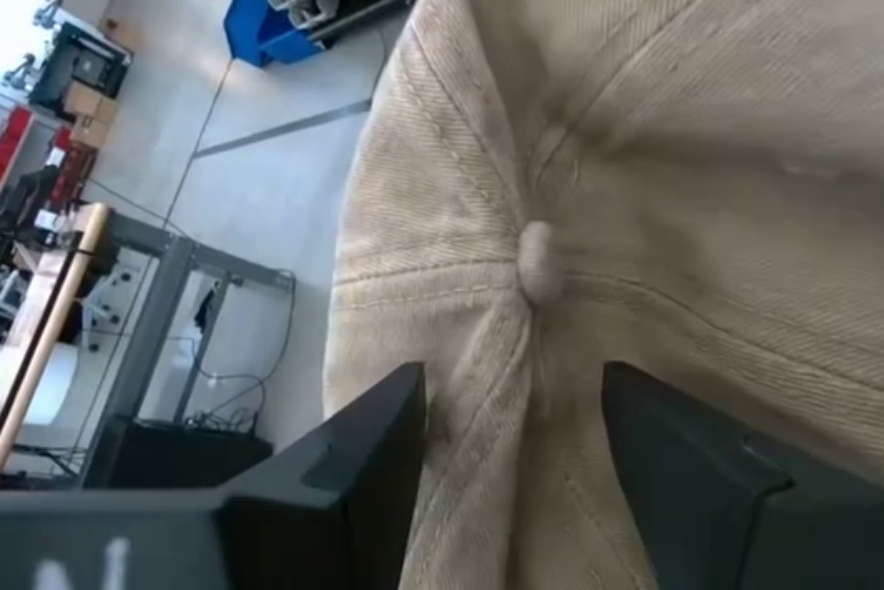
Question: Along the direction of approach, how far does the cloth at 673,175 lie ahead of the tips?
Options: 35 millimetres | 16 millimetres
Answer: 35 millimetres

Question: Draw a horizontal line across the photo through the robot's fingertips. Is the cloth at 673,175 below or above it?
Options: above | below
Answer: above

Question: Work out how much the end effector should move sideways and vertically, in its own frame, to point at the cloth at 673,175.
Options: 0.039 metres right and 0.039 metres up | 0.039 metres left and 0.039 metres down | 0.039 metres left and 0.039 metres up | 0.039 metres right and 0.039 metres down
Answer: 0.039 metres right and 0.039 metres up

